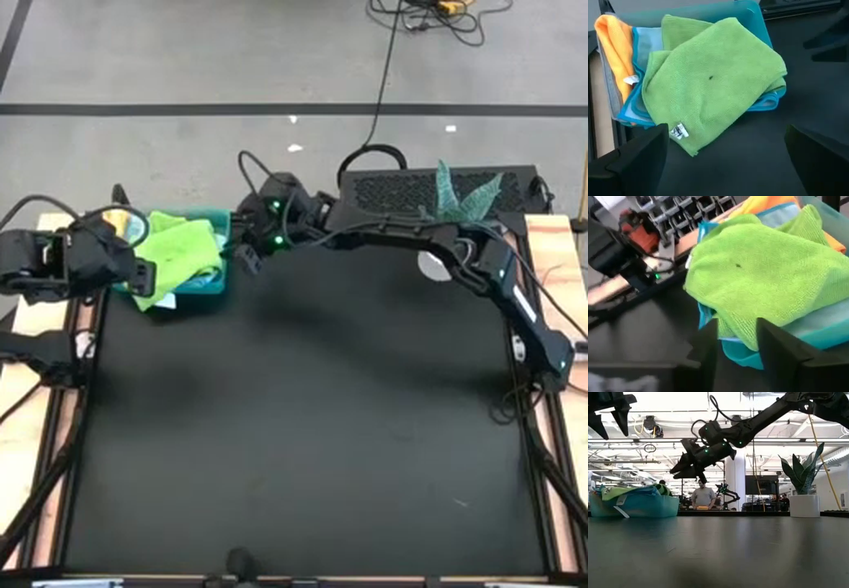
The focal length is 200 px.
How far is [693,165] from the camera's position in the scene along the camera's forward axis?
1.050 feet

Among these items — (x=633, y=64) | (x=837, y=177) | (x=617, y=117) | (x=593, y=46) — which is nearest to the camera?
(x=837, y=177)

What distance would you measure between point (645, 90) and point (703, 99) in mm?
79

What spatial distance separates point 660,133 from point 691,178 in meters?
0.252

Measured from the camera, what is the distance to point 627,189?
0.062 meters

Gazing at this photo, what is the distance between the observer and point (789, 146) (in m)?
0.103

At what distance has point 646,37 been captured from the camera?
318mm

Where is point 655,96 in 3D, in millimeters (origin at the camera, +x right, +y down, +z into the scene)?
(-85, -2, 257)

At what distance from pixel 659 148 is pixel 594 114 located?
11.70 inches

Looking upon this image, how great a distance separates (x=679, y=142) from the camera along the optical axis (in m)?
0.263

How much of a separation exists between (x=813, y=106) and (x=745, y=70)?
0.572ft

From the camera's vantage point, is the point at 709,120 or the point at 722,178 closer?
the point at 709,120

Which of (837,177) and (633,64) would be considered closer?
(837,177)

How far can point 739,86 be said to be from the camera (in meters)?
0.282

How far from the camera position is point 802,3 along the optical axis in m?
0.431

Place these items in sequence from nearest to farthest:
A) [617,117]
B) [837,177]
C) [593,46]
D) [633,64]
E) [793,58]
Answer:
[837,177] → [617,117] → [633,64] → [593,46] → [793,58]

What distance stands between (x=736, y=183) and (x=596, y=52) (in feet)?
1.123

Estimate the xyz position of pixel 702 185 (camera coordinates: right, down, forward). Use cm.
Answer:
(-2.7, 14.1, 31.3)

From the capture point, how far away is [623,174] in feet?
0.196

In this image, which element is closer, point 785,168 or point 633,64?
point 633,64

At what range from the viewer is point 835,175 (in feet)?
0.234

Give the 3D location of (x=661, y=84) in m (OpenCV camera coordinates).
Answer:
(-0.077, -0.019, 0.261)

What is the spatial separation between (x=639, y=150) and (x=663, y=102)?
0.190 meters
